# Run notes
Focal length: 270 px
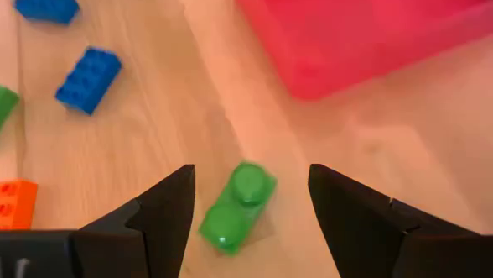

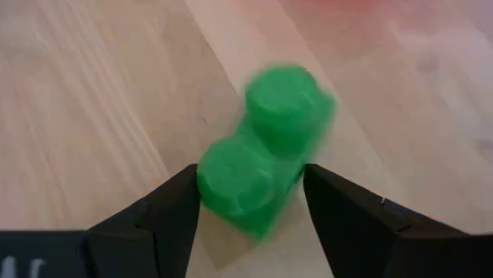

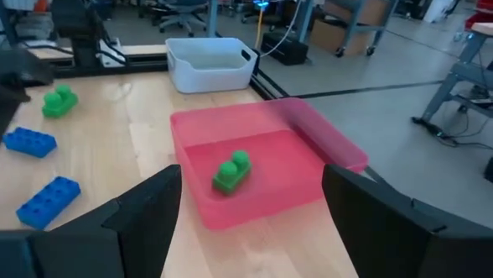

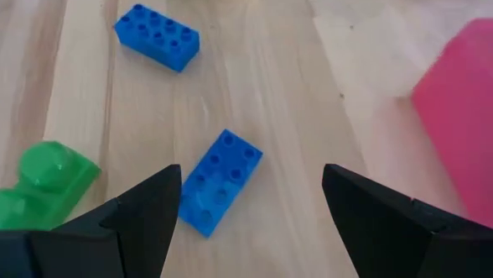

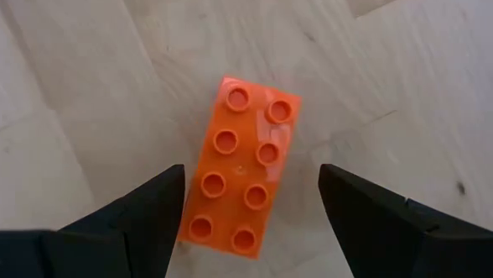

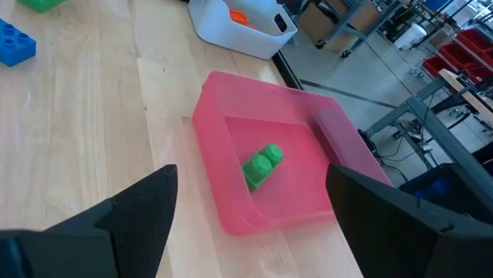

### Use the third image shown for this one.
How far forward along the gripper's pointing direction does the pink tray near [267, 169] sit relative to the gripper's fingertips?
28.2 centimeters.

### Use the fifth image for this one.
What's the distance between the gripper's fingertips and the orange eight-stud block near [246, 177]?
1.5 centimeters.

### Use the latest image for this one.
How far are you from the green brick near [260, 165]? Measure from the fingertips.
19.4 centimeters.

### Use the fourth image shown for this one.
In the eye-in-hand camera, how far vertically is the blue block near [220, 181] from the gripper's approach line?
3.1 centimeters down.

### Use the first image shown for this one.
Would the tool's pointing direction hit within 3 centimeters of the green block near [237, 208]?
No.

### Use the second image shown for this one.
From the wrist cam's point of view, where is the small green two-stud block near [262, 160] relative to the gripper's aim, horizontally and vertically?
0.2 centimeters right / 1.5 centimeters up.

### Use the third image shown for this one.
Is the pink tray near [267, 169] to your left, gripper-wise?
No.

